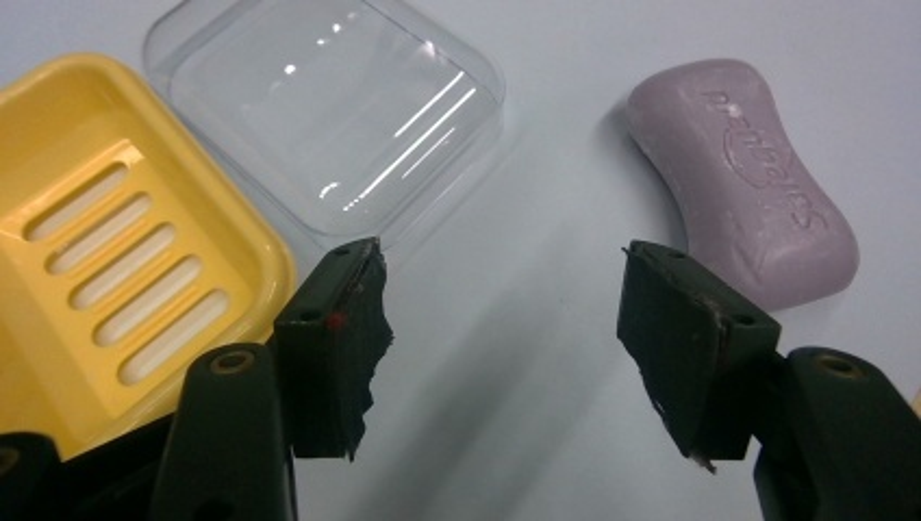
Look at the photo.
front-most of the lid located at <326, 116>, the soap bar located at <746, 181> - the soap bar
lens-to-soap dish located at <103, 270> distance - 16.6 cm
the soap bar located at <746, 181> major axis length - 8.9 cm
